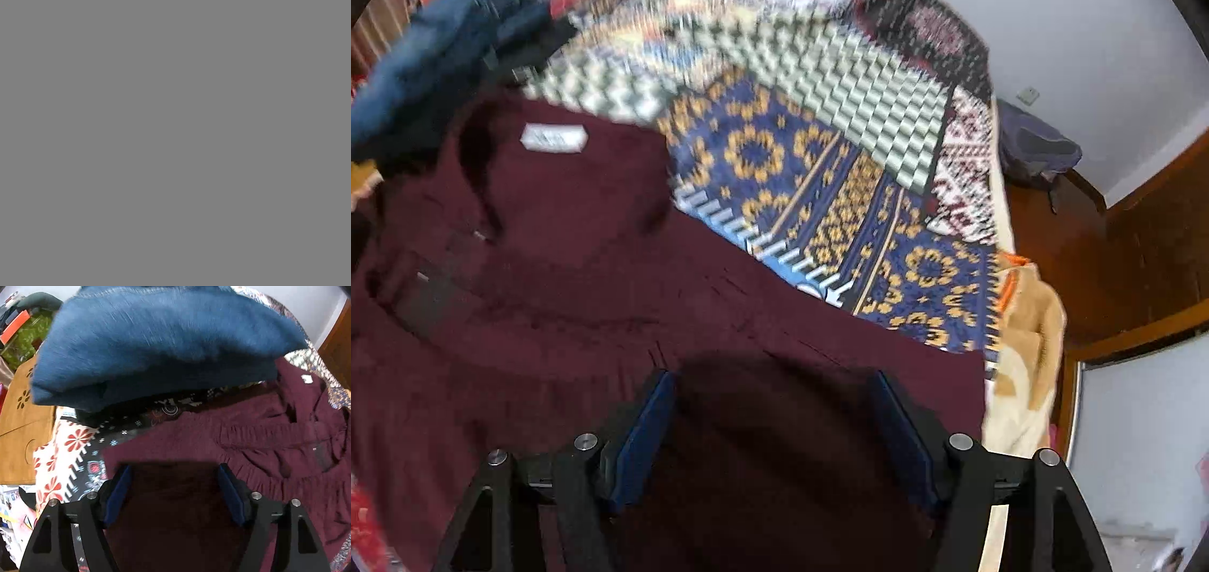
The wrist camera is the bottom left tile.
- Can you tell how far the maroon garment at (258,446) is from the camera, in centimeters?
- From the lens, the maroon garment at (258,446) is about 12.7 centimeters away.
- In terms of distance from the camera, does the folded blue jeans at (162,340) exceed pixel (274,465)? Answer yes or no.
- no
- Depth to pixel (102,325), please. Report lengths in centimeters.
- Pixel (102,325) sits 6.1 centimeters from the camera.
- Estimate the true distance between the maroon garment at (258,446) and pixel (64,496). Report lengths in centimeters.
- The distance separating the maroon garment at (258,446) and pixel (64,496) is roughly 20.1 centimeters.
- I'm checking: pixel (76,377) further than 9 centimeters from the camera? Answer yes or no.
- no
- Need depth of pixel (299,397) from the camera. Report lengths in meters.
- Measured from the camera, pixel (299,397) is 0.133 meters away.
